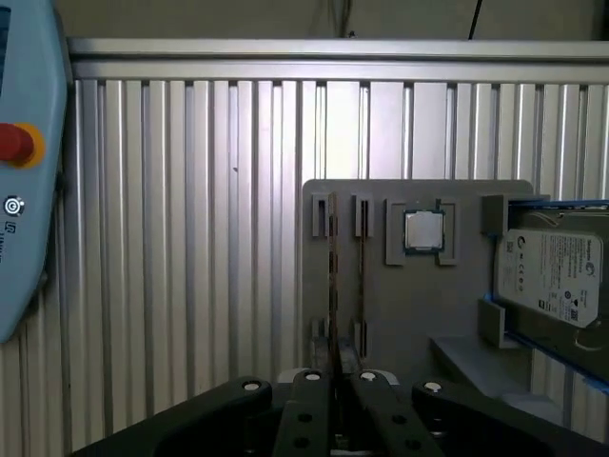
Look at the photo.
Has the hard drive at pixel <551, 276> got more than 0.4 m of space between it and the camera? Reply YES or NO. NO.
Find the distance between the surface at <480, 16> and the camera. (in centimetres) The surface at <480, 16> sits about 34.0 cm away.
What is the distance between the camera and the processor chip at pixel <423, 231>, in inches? Close to 12.7 in.
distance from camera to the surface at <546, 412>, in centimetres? Looks like 20.5 cm.
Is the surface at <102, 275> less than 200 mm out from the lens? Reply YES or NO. NO.
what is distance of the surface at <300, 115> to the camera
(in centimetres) 33.6 cm, roughly.
